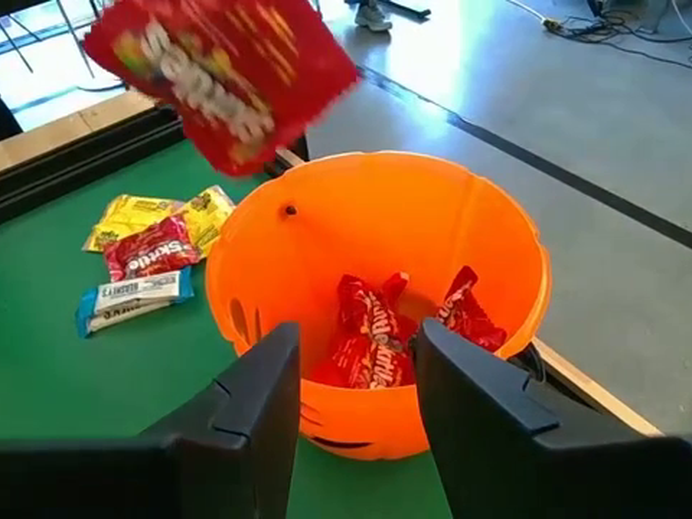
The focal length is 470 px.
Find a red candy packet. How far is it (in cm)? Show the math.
Pixel: (154, 251)
Edge pixels: (110, 273), (188, 236)
Size in pixels = sqrt((188 - 110)^2 + (273 - 236)^2) = 86 px
Actual size: about 7.9 cm
Distance = focal length * actual size / size in pixels = 470 * 7.9 / 86 = 43.2 cm
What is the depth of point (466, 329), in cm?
29.3
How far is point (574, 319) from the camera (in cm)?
134.2
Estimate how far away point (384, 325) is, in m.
0.342
